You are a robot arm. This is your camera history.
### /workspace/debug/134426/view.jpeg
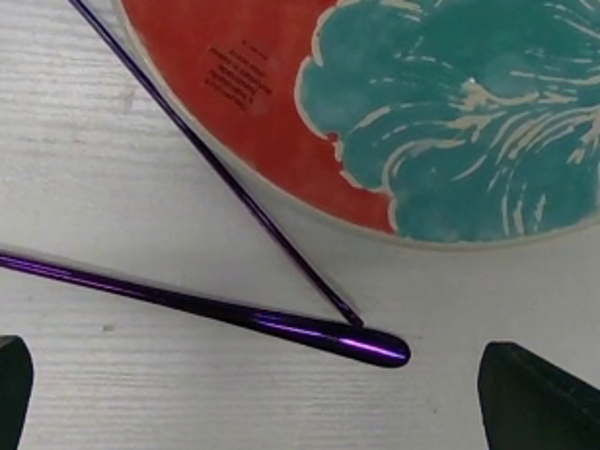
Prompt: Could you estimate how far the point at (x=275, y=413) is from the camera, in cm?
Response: 25.3

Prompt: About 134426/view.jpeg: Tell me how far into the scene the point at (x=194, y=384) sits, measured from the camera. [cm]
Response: 24.9

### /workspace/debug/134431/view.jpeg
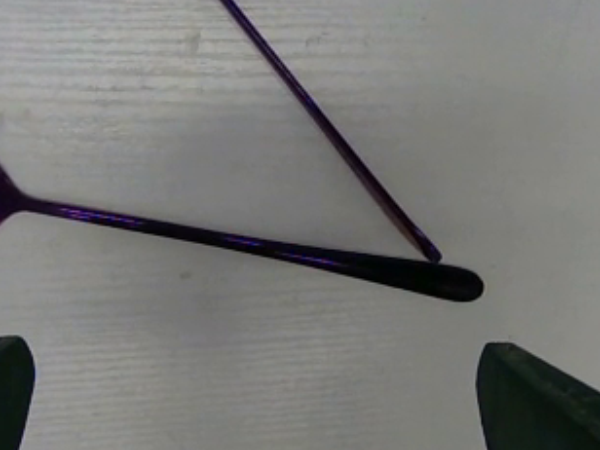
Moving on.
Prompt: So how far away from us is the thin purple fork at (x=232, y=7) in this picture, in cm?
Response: 23.4

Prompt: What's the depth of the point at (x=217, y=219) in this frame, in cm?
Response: 24.6

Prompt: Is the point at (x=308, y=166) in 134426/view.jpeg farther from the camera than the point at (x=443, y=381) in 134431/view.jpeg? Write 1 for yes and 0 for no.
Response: 0

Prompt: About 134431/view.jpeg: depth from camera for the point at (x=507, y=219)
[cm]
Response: 25.5

